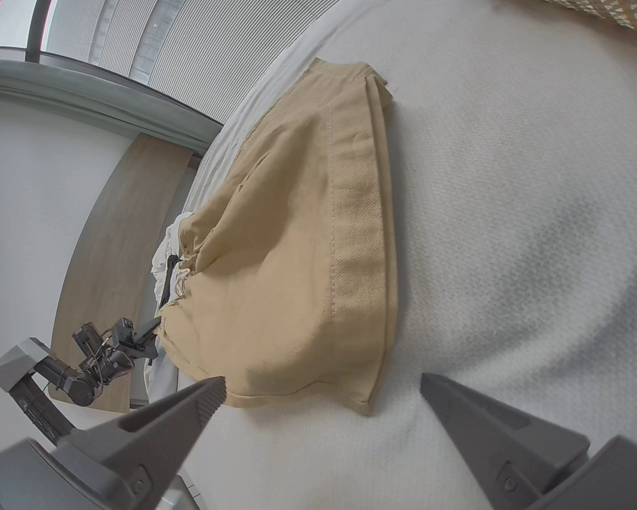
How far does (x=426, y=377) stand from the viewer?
63 mm

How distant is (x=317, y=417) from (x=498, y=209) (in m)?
0.130

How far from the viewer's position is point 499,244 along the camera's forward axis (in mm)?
62

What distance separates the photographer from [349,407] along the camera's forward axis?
86 mm

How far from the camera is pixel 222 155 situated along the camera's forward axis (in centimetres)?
58.7

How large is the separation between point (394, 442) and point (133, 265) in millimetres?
1187

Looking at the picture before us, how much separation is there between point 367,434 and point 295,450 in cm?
5.9

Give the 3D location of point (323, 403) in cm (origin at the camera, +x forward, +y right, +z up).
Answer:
(9.7, 0.3, -7.8)

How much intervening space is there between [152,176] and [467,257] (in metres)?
1.466

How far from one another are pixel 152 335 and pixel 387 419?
0.534 m

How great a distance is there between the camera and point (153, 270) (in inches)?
24.74

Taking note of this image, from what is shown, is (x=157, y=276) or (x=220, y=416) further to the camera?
(x=157, y=276)

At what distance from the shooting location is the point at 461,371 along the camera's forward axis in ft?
0.191

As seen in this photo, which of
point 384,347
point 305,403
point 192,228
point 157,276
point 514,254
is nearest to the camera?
point 514,254

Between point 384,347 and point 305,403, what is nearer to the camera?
point 384,347

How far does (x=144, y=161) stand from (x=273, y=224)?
55.42 inches

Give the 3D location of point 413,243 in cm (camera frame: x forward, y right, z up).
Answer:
(9.0, 4.2, 0.6)

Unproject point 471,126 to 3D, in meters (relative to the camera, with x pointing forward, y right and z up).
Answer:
(0.080, 0.072, 0.062)

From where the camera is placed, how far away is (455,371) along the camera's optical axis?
0.060 meters

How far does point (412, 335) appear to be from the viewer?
77 millimetres

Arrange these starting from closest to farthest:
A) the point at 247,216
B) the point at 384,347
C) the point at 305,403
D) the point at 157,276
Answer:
1. the point at 384,347
2. the point at 305,403
3. the point at 247,216
4. the point at 157,276

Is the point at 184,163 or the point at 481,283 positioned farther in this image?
the point at 184,163

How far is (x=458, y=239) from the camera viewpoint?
0.244ft
